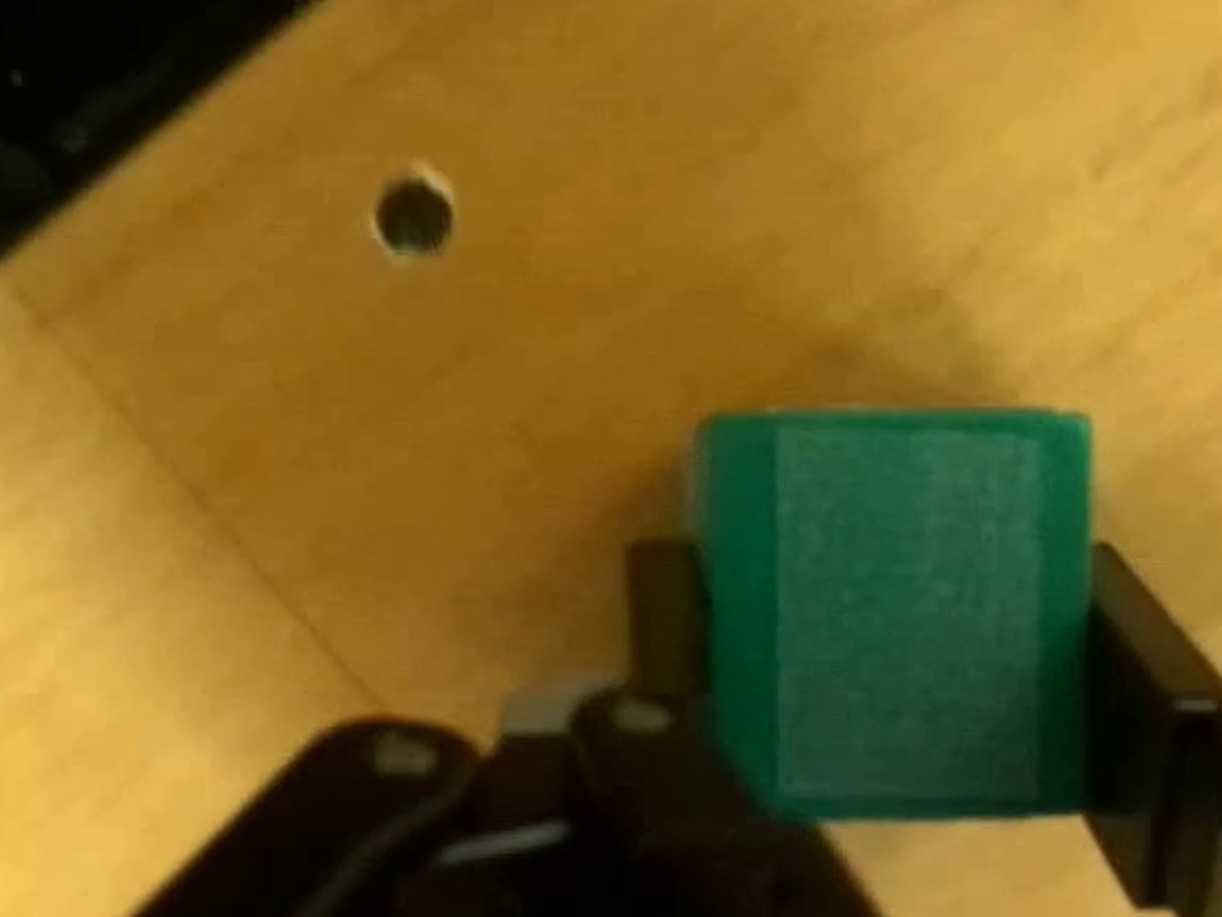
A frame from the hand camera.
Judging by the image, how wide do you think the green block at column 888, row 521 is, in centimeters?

3.7 centimeters

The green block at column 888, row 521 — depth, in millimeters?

150 millimeters

